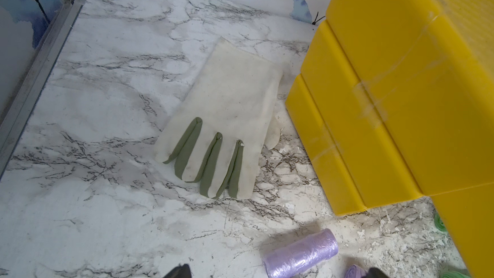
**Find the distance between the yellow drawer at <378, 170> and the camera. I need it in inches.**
Approximately 7.9in.

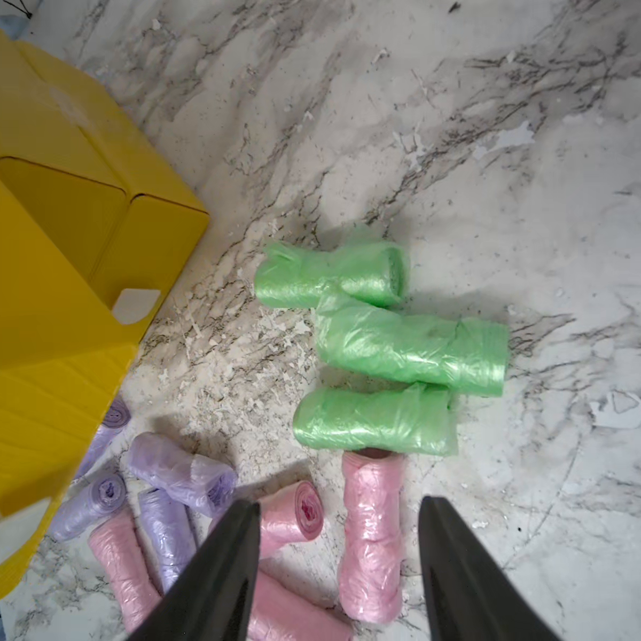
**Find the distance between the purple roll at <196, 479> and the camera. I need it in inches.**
Approximately 11.3in.

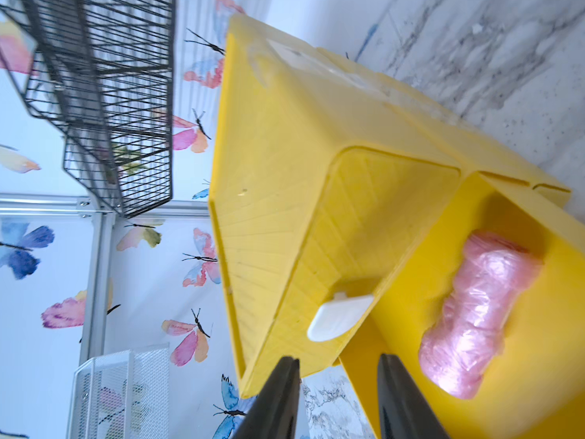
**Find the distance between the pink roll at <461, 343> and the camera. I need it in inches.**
Approximately 6.6in.

